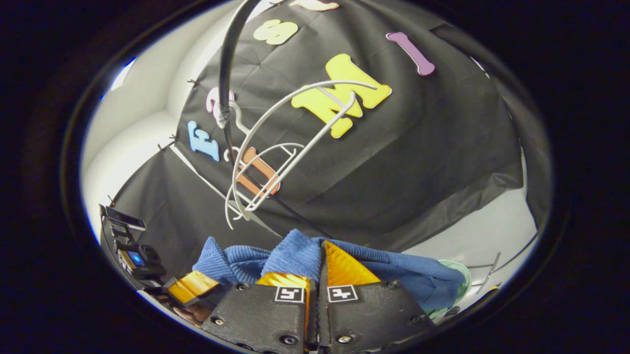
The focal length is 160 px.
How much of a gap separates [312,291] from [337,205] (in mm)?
819

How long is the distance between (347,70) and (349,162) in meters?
0.468

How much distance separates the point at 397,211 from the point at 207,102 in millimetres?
1330

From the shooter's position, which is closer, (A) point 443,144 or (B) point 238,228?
(A) point 443,144

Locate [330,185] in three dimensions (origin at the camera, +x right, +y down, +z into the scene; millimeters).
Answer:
(70, 25, 805)

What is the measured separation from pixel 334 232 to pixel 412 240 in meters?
0.619

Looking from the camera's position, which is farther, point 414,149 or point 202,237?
point 202,237

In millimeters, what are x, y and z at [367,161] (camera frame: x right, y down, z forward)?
(235, -101, 694)

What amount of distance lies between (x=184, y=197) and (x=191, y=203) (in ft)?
0.214

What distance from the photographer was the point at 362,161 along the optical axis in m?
0.696

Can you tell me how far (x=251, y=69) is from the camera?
526 millimetres

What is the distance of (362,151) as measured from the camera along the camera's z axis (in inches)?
26.41

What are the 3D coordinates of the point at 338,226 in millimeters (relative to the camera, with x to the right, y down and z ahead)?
(143, 339, 974)

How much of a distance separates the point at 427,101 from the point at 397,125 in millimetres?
209

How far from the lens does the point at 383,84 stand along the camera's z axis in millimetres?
471

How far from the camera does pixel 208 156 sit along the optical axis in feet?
2.650

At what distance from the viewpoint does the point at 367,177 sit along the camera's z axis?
2.441 feet

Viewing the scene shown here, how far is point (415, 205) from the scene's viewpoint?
819 millimetres

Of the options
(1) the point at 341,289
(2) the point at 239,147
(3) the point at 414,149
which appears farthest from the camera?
(2) the point at 239,147

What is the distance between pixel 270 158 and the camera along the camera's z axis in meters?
0.792

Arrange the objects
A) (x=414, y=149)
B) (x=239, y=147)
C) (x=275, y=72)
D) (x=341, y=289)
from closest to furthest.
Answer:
(x=341, y=289), (x=275, y=72), (x=414, y=149), (x=239, y=147)

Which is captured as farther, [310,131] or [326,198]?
[326,198]

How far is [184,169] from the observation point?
2.231 feet
